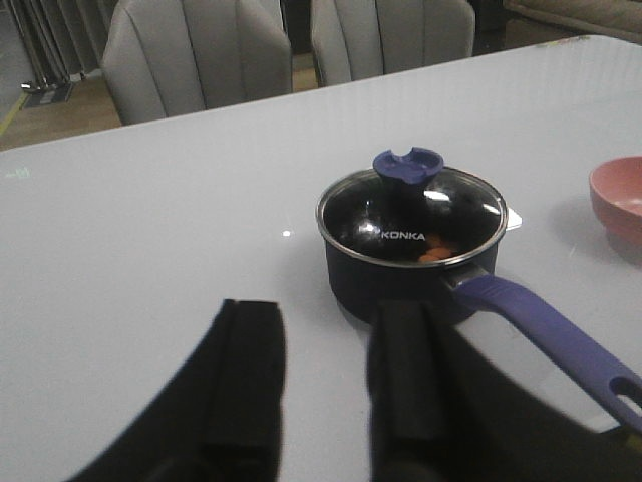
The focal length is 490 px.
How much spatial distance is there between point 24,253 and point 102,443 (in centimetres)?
32.2

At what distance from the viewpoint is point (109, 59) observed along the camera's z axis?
121.4cm

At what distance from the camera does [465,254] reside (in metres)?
0.389

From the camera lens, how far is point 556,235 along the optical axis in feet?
1.779

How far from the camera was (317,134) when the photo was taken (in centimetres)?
82.0

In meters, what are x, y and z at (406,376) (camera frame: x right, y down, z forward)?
(0.015, 0.028, 0.087)

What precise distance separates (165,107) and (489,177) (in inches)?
38.76

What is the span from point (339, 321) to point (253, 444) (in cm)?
39.4

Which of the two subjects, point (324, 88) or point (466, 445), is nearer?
point (466, 445)

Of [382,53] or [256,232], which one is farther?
[382,53]

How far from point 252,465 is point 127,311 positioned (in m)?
0.471

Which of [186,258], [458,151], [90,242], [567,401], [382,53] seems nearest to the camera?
[567,401]

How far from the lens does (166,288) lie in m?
0.528

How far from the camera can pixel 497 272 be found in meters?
0.501

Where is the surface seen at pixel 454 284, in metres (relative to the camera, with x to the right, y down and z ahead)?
(0.104, 0.051, 0.384)

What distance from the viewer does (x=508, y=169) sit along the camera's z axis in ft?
2.202

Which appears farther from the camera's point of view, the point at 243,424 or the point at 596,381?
the point at 596,381

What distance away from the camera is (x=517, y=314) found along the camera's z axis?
332 millimetres

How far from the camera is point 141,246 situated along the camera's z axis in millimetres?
597

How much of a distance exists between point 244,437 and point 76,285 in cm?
53.7

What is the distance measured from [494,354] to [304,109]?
24.21 inches

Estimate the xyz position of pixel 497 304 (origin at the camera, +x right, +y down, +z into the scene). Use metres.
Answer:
(0.123, 0.060, 0.346)

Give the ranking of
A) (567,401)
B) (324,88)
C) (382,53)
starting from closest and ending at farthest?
(567,401), (324,88), (382,53)
